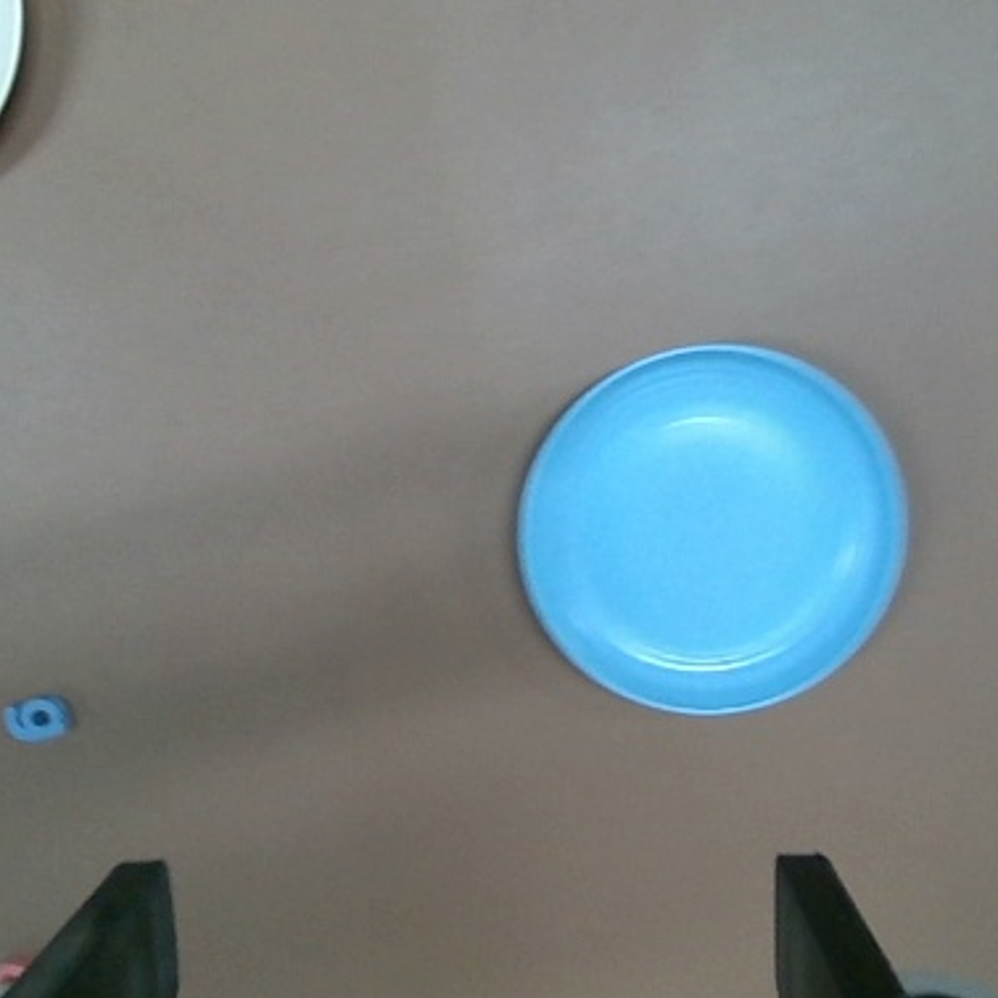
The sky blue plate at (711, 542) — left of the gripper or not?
No

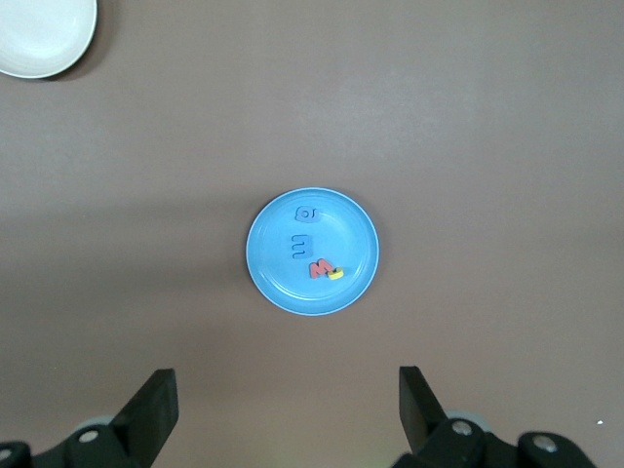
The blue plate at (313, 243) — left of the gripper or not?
No

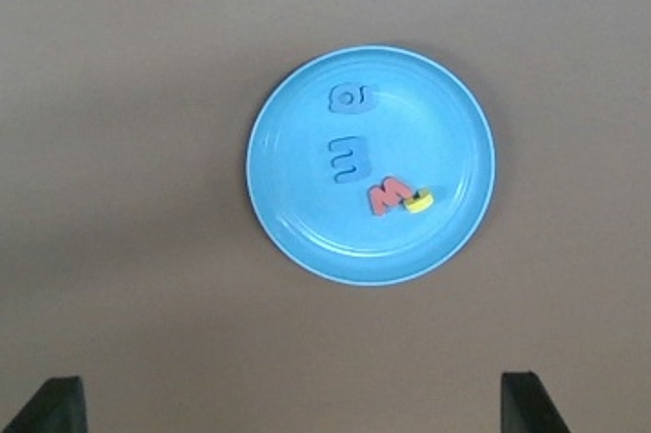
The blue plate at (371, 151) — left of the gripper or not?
No

